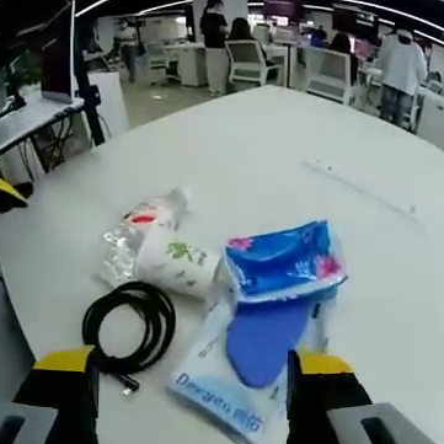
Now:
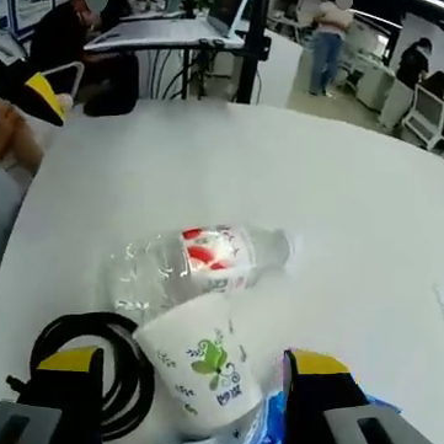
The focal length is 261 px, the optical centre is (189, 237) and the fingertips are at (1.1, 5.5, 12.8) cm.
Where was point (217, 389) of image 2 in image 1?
[193, 259]
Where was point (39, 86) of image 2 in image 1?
[3, 186]
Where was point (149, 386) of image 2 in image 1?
[168, 308]
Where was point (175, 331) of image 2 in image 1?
[150, 252]
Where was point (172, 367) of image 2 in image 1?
[164, 268]
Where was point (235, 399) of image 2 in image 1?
[206, 259]
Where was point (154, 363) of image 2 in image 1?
[154, 280]
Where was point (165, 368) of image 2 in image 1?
[161, 272]
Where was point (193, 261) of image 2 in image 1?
[138, 224]
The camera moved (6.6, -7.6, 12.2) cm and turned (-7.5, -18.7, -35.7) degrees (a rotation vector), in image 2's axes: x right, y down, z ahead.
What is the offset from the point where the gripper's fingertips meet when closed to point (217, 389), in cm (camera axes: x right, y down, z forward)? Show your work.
In image 1: (193, 259)
Lens distortion: too large to triangulate
Depth by eye ≈ 13.7 cm
Right of the camera ≈ 1.7 cm
Down from the camera ≈ 9.1 cm
From the fingertips = (right, down, depth) - fingertips = (1.7, 9.1, 13.7) - (1.1, 5.5, 12.8) = (0.6, 3.6, 0.9) cm
Would closing now pinch that exact spot? no
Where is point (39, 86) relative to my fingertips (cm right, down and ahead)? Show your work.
In image 1: (3, 186)
Lens distortion: significant, but it mostly cancels in the depth
Without the rotation = (3, 186) rotated by (7.5, 18.7, 35.7) degrees = (165, 92)
Disparity in x = 165 - 39 = 126 px
Pixels from centre = 165 - 189 = -24 px
Depth = (focal length · move right - pixels from centre · move ahead) / disparity = (261 · 6.6 - (-24) · 12.2) / 126 = (1722.6 - (-292.8)) / 126 = 2015.4 / 126 = 16.0 cm
Right of the camera ≈ -12.1 cm
Down from the camera ≈ -12.3 cm
From the fingertips = (right, down, depth) - fingertips = (-12.1, -12.3, 16.0) - (1.1, 5.5, 12.8) = (-13.2, -17.8, 3.2) cm
Would closing now pinch that exact spot? no
